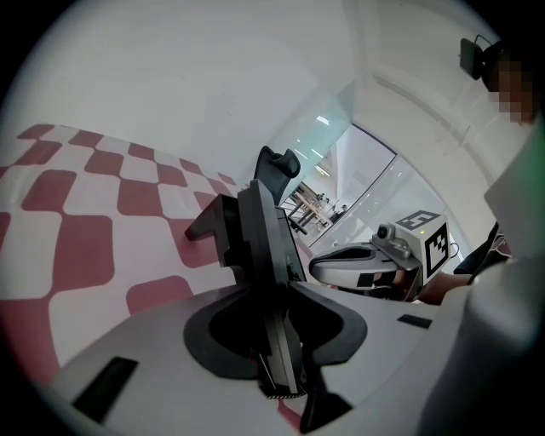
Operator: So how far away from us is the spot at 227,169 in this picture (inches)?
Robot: approximately 43.5 inches
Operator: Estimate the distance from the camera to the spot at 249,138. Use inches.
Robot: approximately 39.6 inches
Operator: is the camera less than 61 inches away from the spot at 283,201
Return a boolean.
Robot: false
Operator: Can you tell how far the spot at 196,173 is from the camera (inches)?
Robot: approximately 12.4 inches
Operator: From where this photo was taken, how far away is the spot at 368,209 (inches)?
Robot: approximately 66.1 inches
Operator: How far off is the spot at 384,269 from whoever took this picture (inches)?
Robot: approximately 4.5 inches
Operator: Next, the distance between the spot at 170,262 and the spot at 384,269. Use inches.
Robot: approximately 9.6 inches
